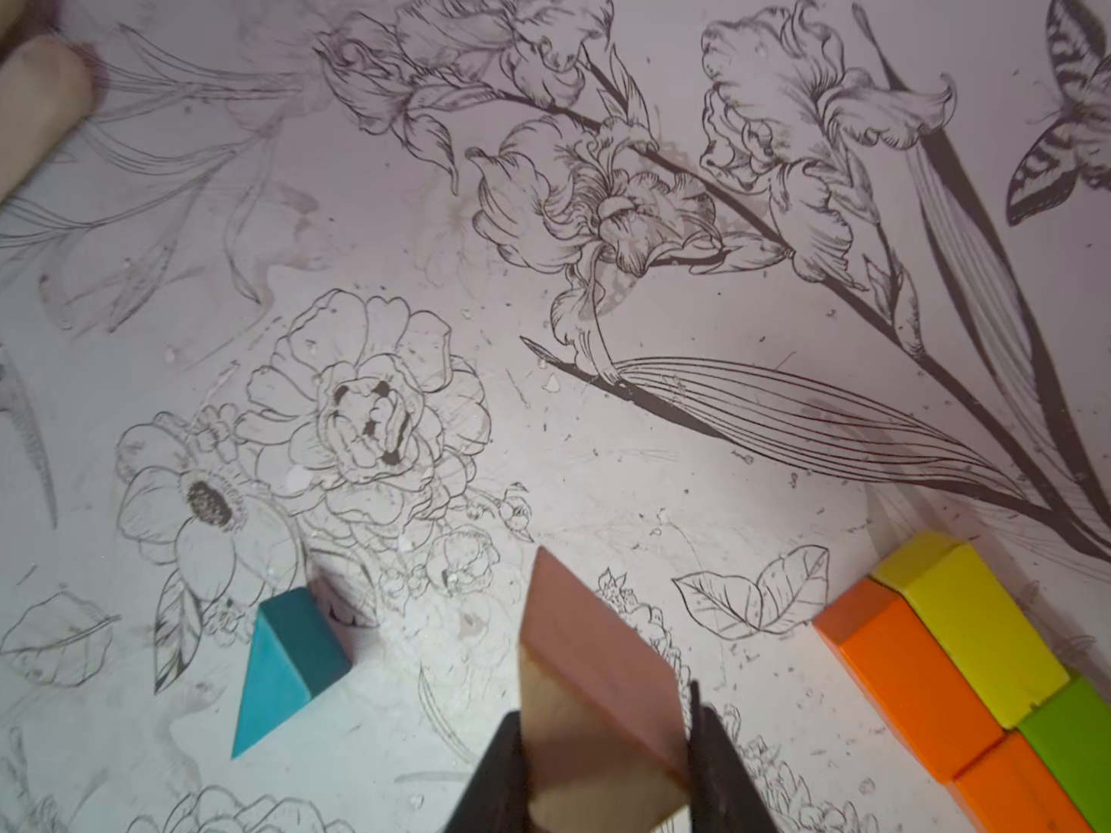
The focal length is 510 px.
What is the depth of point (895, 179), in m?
0.219
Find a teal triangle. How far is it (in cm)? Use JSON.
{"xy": [297, 655], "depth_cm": 20.2}
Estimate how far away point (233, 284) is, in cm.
23.2
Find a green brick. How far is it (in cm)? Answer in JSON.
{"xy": [1100, 767], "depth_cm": 18.4}
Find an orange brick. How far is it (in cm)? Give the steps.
Location: (927, 703)
Edges: (873, 704), (944, 652)
Apparent size = √((944 − 873)² + (704 − 652)²) = 88 px
Physical size ≈ 3.1 cm
Depth = focal length × physical size ÷ apparent size = 510 × 3.1 ÷ 88 = 18.0 cm
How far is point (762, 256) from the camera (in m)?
0.222
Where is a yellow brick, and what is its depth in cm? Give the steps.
Location: (968, 611)
Edges: (944, 649), (1008, 594)
Apparent size = √((1008 − 944)² + (649 − 594)²) = 84 px
Physical size ≈ 3.0 cm
Depth = focal length × physical size ÷ apparent size = 510 × 3.0 ÷ 84 = 18.2 cm
